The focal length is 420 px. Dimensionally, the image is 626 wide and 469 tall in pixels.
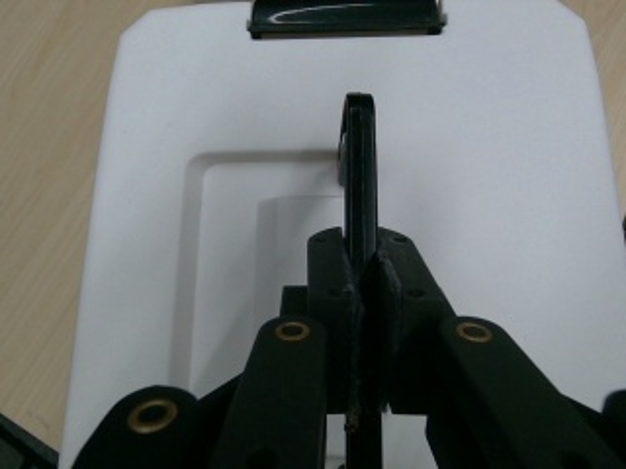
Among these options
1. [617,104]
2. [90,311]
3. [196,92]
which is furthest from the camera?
[617,104]

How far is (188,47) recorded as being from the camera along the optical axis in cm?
14.2

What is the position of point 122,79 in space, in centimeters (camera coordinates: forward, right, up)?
(13.9, -6.3, 5.1)

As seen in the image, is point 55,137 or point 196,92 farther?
point 55,137

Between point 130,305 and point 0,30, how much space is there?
1.414 feet

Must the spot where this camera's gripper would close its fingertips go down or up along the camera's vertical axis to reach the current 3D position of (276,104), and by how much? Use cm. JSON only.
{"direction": "up", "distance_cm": 4.8}

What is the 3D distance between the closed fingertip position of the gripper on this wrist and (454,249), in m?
0.03

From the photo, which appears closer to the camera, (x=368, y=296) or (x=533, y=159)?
(x=368, y=296)

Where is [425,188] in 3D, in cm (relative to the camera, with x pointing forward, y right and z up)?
(12.5, 3.3, 1.4)

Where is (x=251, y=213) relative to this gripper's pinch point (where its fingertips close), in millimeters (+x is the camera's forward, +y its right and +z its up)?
(15, -30, 13)

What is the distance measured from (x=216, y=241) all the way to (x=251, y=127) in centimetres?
3.7

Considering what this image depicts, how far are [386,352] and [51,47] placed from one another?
44.2 cm

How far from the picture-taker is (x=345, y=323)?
0.248 feet

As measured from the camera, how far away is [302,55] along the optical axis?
139mm

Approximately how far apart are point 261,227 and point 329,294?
5.3 centimetres

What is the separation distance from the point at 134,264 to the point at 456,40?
122 millimetres

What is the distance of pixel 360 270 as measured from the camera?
0.308 feet

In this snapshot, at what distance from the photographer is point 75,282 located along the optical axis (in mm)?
319

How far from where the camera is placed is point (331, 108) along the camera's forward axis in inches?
5.23

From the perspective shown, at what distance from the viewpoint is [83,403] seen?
0.354ft

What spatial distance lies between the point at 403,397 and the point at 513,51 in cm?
11.6

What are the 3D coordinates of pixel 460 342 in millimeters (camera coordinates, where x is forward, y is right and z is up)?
(67, 23, -17)

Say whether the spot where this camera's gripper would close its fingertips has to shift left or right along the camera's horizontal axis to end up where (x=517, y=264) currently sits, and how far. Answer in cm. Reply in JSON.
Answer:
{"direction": "right", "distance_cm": 4.5}

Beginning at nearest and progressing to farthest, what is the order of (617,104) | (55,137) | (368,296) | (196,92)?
(368,296), (196,92), (617,104), (55,137)

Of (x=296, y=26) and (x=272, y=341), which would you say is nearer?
(x=272, y=341)

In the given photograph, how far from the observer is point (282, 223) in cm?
12.6

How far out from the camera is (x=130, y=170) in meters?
0.13
